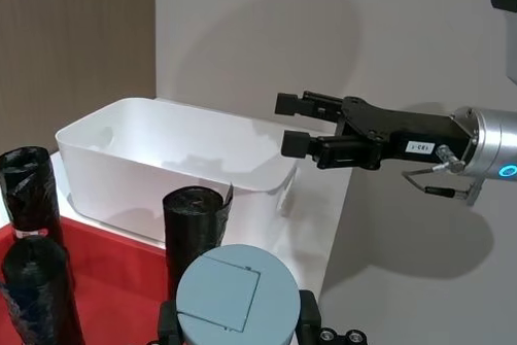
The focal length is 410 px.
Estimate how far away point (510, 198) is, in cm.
84.1
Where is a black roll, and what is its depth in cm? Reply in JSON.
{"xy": [37, 291], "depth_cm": 24.2}
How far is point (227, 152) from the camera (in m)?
0.654
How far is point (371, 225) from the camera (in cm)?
98.2
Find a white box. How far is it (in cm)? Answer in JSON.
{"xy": [135, 150], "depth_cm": 68.9}
